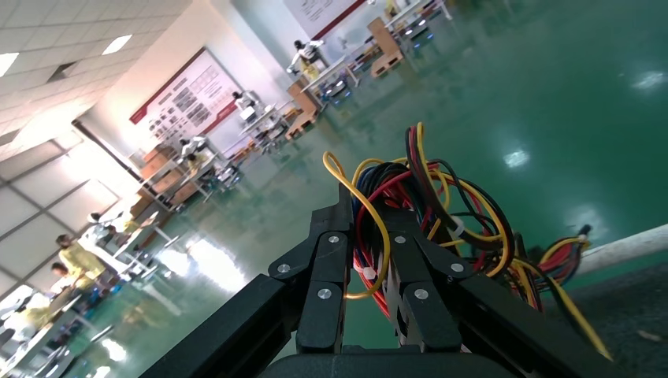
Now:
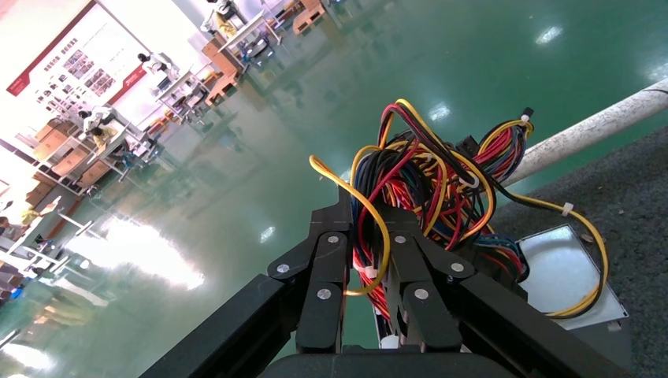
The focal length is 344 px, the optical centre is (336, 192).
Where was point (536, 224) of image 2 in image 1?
[596, 313]
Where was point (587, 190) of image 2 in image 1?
[646, 291]
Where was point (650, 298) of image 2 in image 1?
out of view
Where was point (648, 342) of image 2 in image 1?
out of view
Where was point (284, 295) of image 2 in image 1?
on the gripper
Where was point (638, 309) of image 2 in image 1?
out of view
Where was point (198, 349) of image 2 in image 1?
on the gripper
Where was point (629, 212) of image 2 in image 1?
out of view
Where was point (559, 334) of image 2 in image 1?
on the gripper
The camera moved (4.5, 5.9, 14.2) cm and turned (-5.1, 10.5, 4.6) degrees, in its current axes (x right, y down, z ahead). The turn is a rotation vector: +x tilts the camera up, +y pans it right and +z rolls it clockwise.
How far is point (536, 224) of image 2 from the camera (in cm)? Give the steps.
Match in image 1: (596, 313)
Lens distortion: small
Corrected for the turn = (596, 313) rotated by (5.1, -10.5, -4.6) degrees = (510, 253)
Disparity in y = 253 - 224 = 29 px
Pixels from centre = 253 - 192 = 61 px
Depth = (focal length * move down - pixels from centre * move ahead) / disparity = (344 * 5.9 - 61 * 14.2) / 29 = (2029.6 - 866.2) / 29 = 1163.4 / 29 = 40.1 cm
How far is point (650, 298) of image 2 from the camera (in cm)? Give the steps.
Match in image 1: out of view, so can't triangulate
Depth by eye ≈ 29.4 cm
